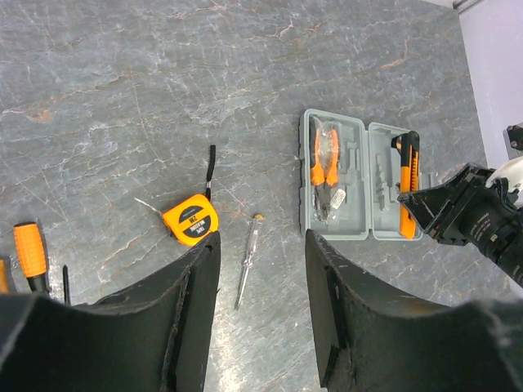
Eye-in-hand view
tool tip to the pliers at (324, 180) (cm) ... 35.4
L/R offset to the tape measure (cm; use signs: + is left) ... 8.8
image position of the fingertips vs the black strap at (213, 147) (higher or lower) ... lower
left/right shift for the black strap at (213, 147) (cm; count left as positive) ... 6.9
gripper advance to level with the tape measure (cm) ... 15.6
